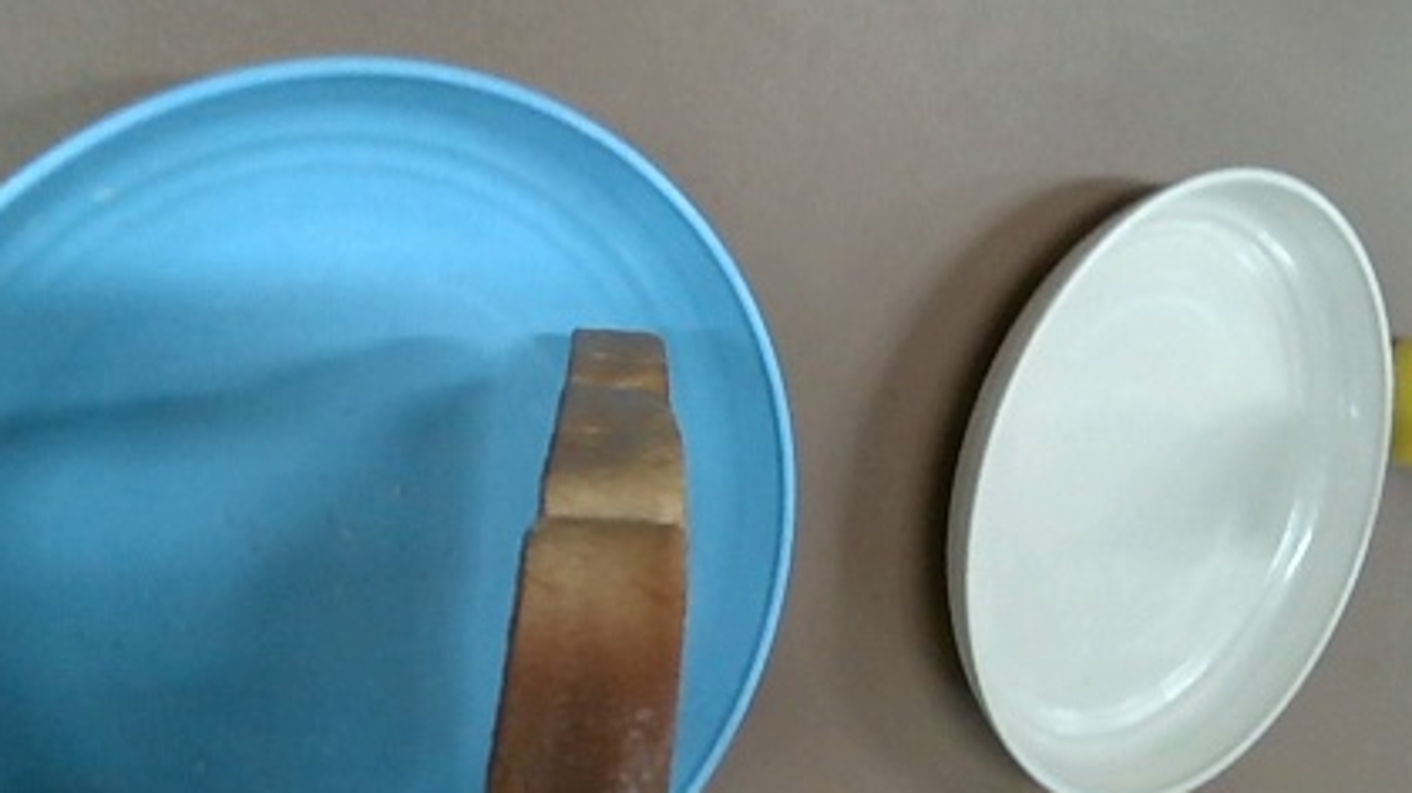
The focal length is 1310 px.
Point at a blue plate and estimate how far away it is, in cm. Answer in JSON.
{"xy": [72, 589], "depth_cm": 24.4}
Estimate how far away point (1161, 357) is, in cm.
40.4
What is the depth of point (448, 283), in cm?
27.5
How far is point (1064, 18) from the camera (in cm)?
36.2
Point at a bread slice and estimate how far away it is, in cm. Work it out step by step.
Pixel: (583, 623)
Opposite edges: (515, 612), (685, 637)
Apparent span = sqrt((685 - 515)**2 + (637 - 612)**2) = 172 px
Actual span ~ 1.9 cm
Depth = focal length * actual span / apparent span = 1310 * 1.9 / 172 = 14.5 cm
